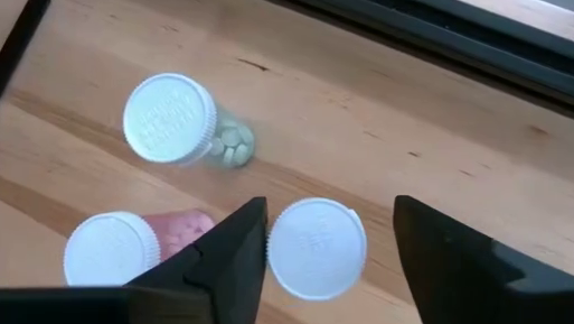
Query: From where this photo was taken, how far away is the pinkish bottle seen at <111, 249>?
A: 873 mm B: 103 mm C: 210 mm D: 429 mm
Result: B
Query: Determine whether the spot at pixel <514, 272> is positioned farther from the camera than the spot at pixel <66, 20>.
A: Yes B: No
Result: B
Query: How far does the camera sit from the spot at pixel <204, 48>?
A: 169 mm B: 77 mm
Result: A
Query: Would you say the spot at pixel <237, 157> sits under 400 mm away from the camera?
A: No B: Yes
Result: B
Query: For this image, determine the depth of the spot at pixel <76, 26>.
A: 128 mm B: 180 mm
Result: B
